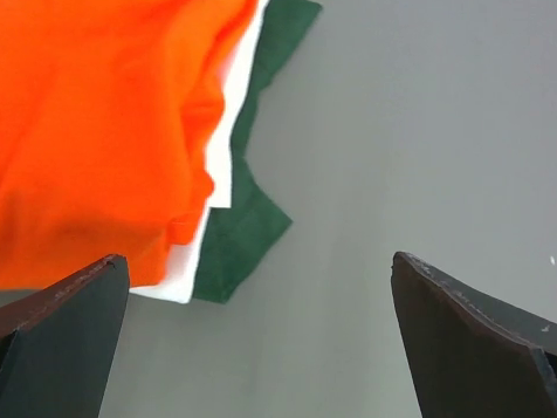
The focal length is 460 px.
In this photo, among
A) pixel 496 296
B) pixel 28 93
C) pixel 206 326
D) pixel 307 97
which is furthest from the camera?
pixel 496 296

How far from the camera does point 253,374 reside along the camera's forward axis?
240 millimetres

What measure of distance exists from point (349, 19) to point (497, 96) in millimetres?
155

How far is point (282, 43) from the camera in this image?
10.47 inches

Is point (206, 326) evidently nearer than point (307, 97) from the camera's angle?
Yes

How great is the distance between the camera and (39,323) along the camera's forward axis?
88mm

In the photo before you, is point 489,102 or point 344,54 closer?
point 344,54

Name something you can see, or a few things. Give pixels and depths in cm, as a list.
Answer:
- orange t-shirt [49, 88]: 17.5 cm

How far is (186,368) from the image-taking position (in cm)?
22.3

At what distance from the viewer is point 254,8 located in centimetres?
21.9

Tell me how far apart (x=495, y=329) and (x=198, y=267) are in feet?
0.501

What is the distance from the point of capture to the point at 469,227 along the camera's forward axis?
34.2 cm

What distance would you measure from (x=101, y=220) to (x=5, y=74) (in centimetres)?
7.0

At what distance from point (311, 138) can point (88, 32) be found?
0.143m

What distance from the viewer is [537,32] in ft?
1.424

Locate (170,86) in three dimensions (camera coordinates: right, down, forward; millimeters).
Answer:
(-42, -48, 176)

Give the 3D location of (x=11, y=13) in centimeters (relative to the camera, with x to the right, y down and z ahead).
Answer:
(-10.5, -7.6, 17.1)

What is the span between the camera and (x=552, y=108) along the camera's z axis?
0.425 m
